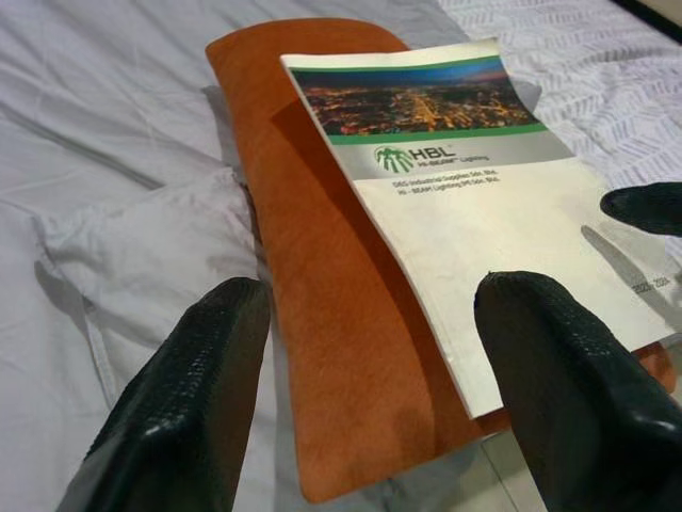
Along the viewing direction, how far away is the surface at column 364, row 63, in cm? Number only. 34.2
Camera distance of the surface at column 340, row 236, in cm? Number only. 26.1
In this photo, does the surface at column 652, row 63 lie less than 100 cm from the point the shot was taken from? Yes
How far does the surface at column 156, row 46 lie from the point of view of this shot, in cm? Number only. 55.7
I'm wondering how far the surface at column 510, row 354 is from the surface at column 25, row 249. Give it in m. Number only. 0.400
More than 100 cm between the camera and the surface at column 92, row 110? No
